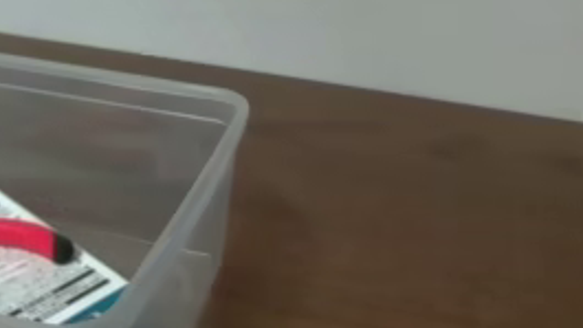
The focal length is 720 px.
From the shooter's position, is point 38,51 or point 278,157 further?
point 38,51

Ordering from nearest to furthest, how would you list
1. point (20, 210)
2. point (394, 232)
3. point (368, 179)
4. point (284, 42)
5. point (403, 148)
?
point (20, 210)
point (394, 232)
point (368, 179)
point (403, 148)
point (284, 42)

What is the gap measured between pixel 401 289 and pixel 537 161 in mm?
200

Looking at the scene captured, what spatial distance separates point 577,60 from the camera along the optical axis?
0.579m

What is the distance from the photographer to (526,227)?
0.455 m

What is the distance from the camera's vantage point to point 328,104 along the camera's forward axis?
0.597 metres

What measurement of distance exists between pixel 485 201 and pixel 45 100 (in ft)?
0.940

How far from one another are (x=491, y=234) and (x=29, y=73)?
0.944ft

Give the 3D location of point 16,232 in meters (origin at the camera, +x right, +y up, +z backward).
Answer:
(-0.139, -0.034, -0.357)

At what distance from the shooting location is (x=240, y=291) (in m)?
0.382

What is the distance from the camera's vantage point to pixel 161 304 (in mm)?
262

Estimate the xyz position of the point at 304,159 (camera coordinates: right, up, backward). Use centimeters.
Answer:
(0.9, 0.3, -51.1)

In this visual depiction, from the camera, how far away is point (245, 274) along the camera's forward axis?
0.396 metres

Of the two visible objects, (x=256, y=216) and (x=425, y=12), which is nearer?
(x=256, y=216)

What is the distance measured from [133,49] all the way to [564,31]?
0.374m

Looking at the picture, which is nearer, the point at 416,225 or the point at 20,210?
the point at 20,210

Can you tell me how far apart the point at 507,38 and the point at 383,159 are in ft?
0.520

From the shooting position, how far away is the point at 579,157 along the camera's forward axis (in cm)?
54.6

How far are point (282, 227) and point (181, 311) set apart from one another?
132 mm

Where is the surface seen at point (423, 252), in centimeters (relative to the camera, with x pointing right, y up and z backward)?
(7.8, -5.2, -42.5)

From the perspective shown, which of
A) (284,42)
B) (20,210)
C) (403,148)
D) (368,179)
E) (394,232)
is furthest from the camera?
(284,42)

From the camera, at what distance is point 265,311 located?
0.370 meters

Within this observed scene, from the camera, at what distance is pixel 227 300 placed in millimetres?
375
